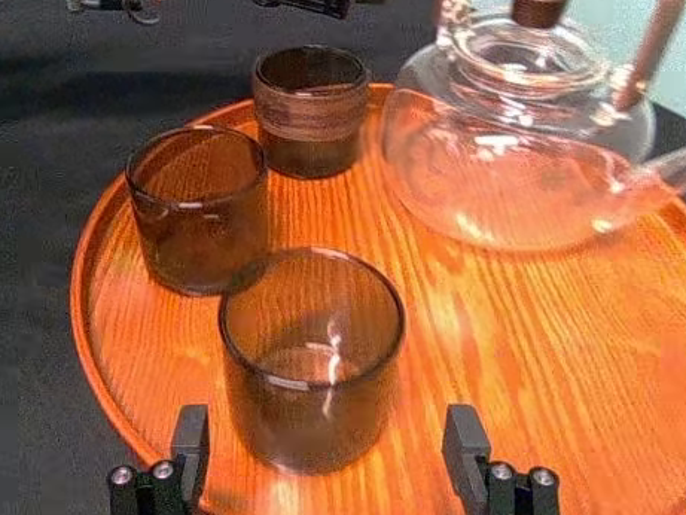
[request] Work out how far pixel (240, 427) is from the camera's viewpoint.
Options: 0.499 m | 0.227 m
[reply] 0.227 m
[request] Distance of pixel (49, 329) relative to pixel (124, 67)?
Options: 0.161 m | 0.089 m | 0.290 m
[reply] 0.290 m
[request] Depth reading at pixel (618, 125)?
Options: 0.058 m | 0.284 m | 0.167 m | 0.099 m
[reply] 0.284 m
[request] For this image, determine the depth of pixel (280, 84).
Options: 0.381 m | 0.182 m | 0.798 m
[reply] 0.381 m
[request] Which is the far one, pixel (158, 497) or pixel (124, 67)?
Options: pixel (124, 67) | pixel (158, 497)
[reply] pixel (124, 67)
